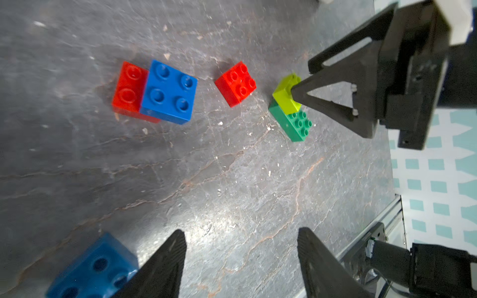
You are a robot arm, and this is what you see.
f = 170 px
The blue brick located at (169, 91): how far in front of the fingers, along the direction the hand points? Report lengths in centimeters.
5.4 cm along the approach axis.
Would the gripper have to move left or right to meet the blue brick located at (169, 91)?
Left, judging by the image.
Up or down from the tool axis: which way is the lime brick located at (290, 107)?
You'd move up.
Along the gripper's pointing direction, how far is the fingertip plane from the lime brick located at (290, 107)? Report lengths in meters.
Around 0.137 m forward.
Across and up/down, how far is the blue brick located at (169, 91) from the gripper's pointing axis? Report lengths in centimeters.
You'd move 4.8 cm left and 6.7 cm up.
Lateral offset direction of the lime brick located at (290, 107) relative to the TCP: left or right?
Right, as far as I can tell.
